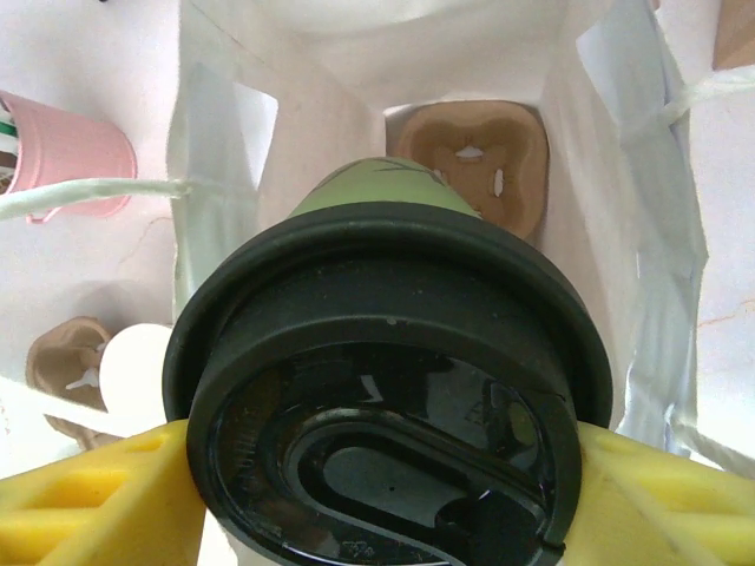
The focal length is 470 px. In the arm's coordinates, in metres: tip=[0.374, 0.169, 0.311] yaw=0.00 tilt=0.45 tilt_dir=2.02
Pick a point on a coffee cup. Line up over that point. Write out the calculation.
Coffee cup: pixel (389, 389)
Where the gripper would land: (381, 448)
Offset right in the image ~ 0.006 m
Offset up in the image ~ 0.019 m
Image right, in the arm's axes = (cos(yaw), sin(yaw)) = (cos(0.00), sin(0.00)) = (1.000, 0.000)
Image up, in the arm's axes = (-sin(yaw), cos(yaw)) = (0.000, 1.000)
Move = offset right * image right + offset up * image up = 0.006 * (1.000, 0.000) + 0.019 * (0.000, 1.000) = (0.006, 0.019) m
New position = tip + move = (0.374, 0.169) + (0.006, 0.019) = (0.380, 0.188) m
Length of the move = sqrt(0.006**2 + 0.019**2) = 0.01992 m
Already lined up (within 0.02 m)? 0.01992 < 0.02, so yes
